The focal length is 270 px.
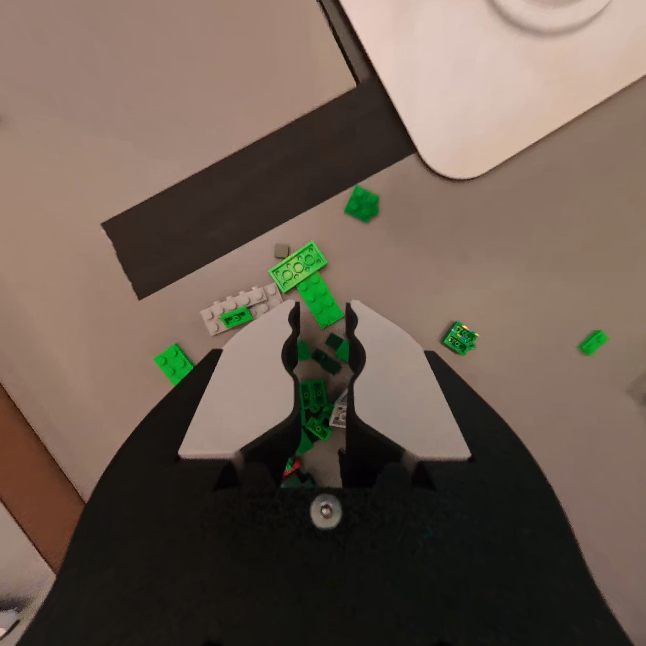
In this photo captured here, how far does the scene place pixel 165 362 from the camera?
162mm

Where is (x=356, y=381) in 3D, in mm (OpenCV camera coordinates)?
(10, 18, 82)

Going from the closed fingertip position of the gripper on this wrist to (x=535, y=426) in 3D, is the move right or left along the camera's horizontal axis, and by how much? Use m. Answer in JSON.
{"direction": "right", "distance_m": 0.142}

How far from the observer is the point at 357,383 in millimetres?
81

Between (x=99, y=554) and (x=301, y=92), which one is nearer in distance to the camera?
(x=99, y=554)

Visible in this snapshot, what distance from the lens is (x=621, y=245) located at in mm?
172

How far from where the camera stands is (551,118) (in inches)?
6.26

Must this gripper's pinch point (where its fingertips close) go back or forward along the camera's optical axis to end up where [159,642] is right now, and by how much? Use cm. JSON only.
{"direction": "back", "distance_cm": 10.8}

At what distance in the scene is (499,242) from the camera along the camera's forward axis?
0.169m

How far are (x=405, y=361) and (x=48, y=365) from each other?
206 mm

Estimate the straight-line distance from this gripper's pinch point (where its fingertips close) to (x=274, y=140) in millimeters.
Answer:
102

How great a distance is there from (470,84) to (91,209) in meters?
0.229

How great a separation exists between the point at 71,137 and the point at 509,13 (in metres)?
0.251

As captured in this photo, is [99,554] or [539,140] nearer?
[99,554]

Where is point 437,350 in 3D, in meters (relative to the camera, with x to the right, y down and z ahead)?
(0.073, 0.017, 0.174)

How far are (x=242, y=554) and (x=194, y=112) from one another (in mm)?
200

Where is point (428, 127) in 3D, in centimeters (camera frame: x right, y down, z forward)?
(6.1, -11.3, 15.6)

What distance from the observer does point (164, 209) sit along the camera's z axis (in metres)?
0.158

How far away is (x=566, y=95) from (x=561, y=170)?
0.040 meters

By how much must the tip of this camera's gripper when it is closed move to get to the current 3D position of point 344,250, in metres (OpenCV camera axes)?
(0.013, -0.035, 0.021)

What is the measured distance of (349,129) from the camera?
0.520 ft

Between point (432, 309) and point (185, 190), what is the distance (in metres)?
0.165

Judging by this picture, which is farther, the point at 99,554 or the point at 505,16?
the point at 505,16

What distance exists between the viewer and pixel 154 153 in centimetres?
15.5

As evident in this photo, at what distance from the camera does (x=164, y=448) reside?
0.209ft
